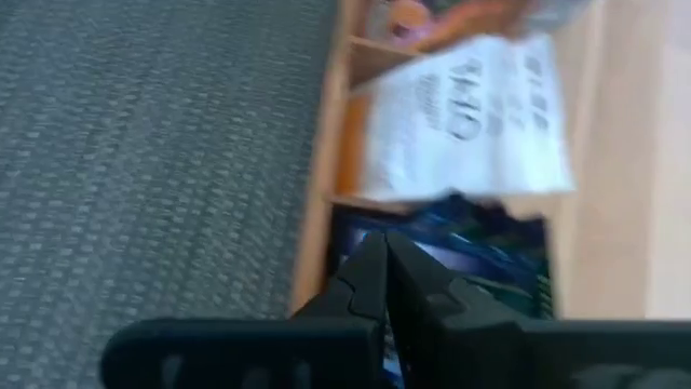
Q: What's the spatial distance between the point at (322, 28) and the point at (653, 116) (inches)?
A: approx. 9.5 in
Q: Would the point at (281, 192) be more than 17 in from the camera in this shot?
A: nope
Q: How far back from the lens is the point at (468, 125) (inches)?
A: approx. 5.5 in
